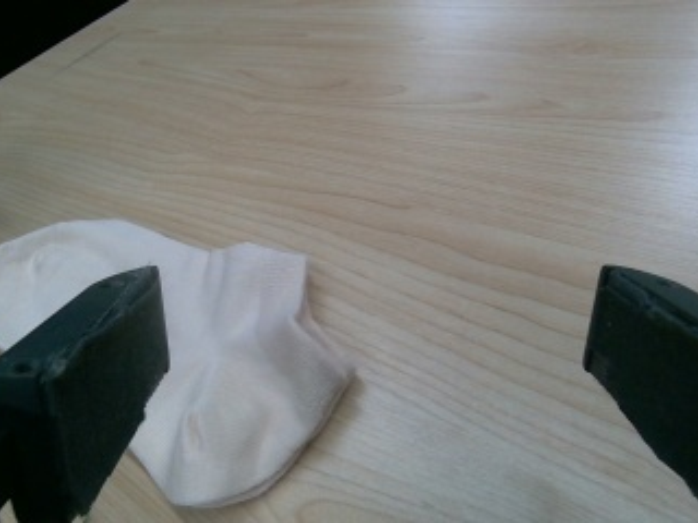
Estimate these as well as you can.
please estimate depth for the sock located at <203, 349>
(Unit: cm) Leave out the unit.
17.1
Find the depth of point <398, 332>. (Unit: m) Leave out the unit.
0.174
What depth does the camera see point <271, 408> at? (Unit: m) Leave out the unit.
0.151
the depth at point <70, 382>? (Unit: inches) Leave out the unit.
2.4
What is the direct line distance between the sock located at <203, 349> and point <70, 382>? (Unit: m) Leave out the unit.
0.112
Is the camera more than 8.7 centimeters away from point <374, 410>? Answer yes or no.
yes
